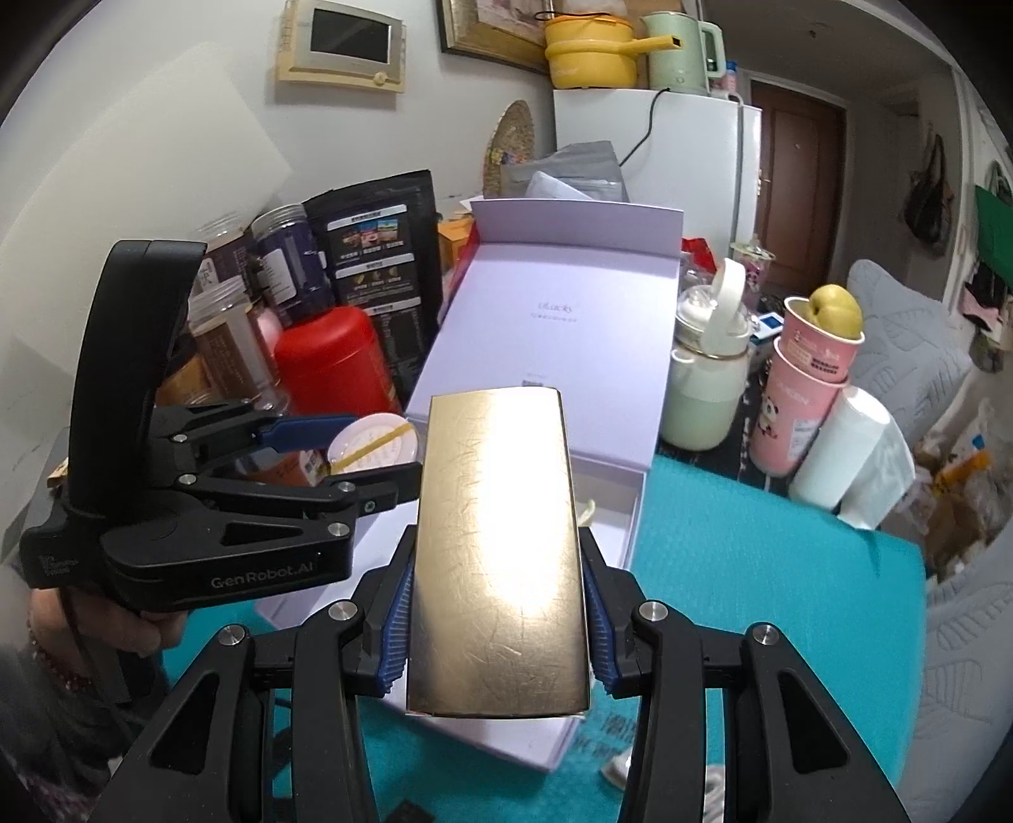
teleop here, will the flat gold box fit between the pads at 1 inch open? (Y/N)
N.
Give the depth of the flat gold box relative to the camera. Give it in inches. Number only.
3.9
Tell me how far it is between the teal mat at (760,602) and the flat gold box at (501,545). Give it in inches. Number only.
10.7
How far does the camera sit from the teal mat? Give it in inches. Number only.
9.3
